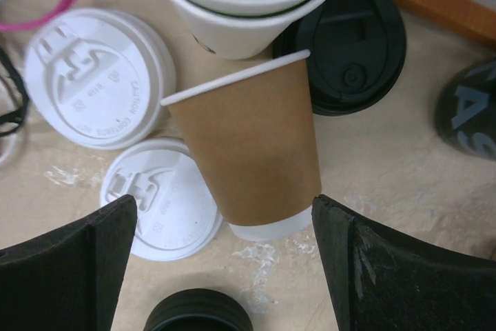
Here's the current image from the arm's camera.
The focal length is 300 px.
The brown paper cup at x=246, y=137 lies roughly 0.033m from the fingertips.
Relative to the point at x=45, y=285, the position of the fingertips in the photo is higher.
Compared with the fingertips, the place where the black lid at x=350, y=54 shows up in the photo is higher.
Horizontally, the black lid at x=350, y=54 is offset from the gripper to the right.
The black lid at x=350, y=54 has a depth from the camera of 0.192m.
